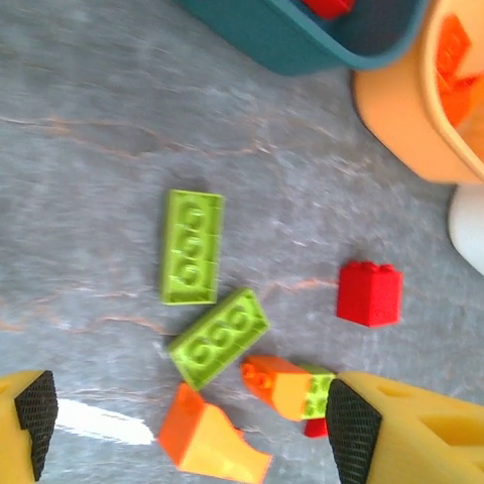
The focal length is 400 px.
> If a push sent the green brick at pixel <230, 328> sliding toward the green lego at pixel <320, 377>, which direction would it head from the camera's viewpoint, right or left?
right
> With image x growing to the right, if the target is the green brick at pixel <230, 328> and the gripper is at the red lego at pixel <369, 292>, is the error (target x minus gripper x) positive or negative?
negative
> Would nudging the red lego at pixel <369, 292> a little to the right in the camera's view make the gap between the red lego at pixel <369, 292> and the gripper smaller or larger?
larger
